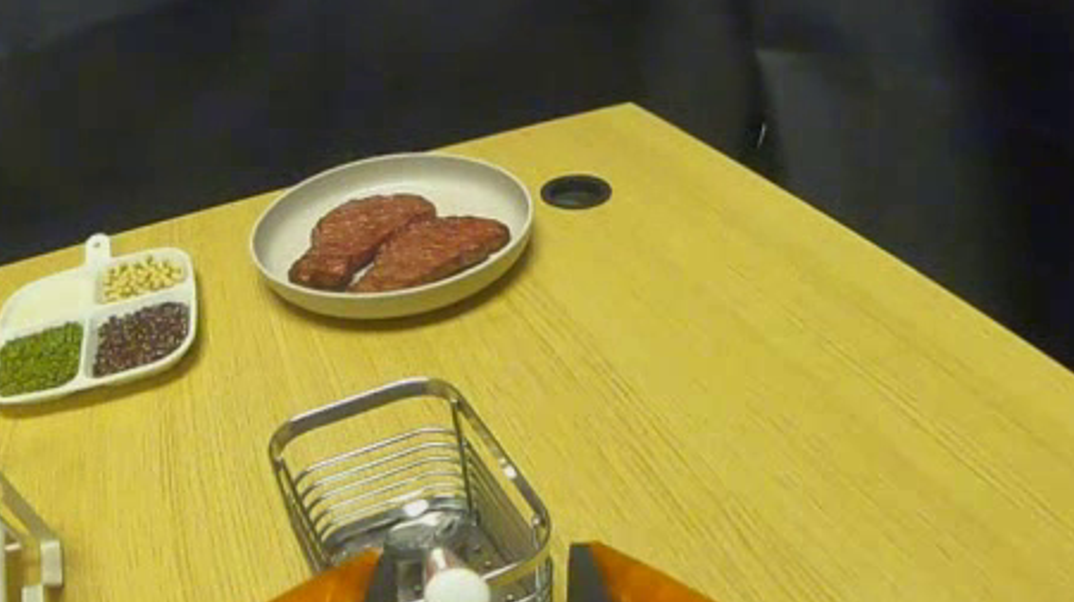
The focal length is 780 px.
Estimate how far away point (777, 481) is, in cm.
29.4
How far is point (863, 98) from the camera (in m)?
0.791
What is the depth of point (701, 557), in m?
0.267
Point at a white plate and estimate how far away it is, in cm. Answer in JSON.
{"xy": [465, 184], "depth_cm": 56.3}
